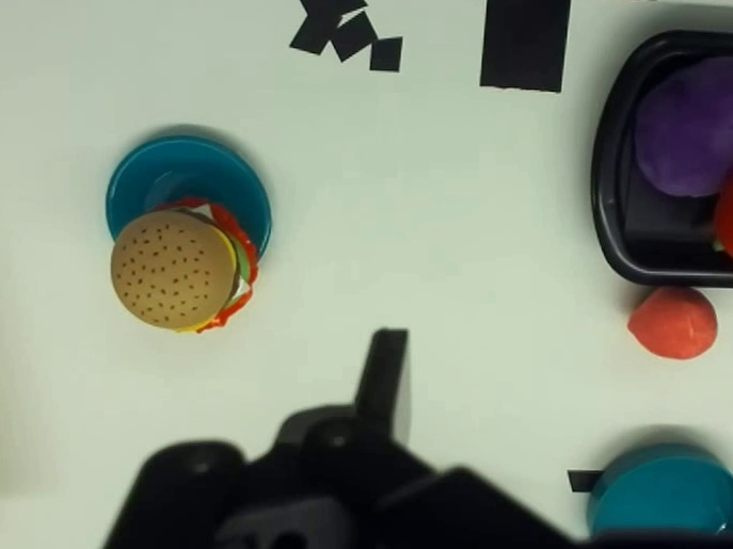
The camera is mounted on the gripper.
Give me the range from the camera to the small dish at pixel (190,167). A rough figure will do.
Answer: approximately 500 millimetres
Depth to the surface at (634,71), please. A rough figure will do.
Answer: approximately 436 millimetres
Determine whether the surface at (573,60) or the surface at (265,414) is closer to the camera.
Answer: the surface at (573,60)
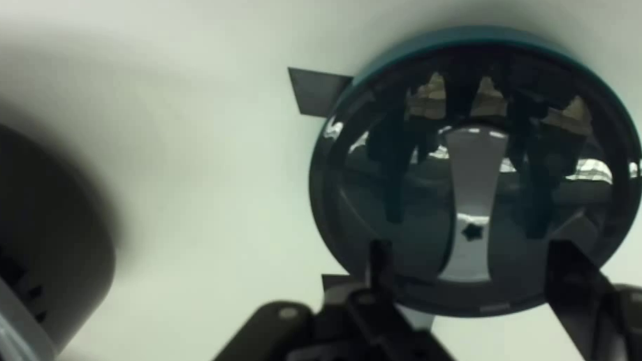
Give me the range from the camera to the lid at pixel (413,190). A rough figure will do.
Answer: approximately 175 millimetres
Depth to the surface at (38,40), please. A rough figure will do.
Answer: approximately 205 millimetres
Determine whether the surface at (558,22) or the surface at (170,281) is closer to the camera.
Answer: the surface at (558,22)
